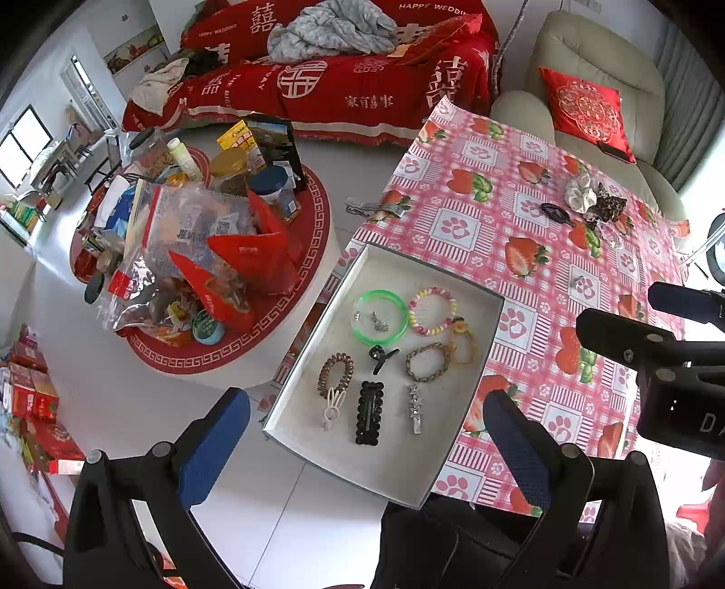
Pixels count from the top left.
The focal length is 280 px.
Next: pixel 302,136 or pixel 242,452, which is closer to the camera? Use a full sentence.
When pixel 302,136 and pixel 242,452 are compared by distance to the camera, the closer is pixel 242,452.
Find a red-covered sofa and give the pixel.
335,77
Where in the image can you see a black clip?
369,412
How much is the distance from the shallow grey tray at 471,290 to pixel 562,144? Use a full sentence.
The direct distance between the shallow grey tray at 471,290 and pixel 562,144 works out to 854 mm.
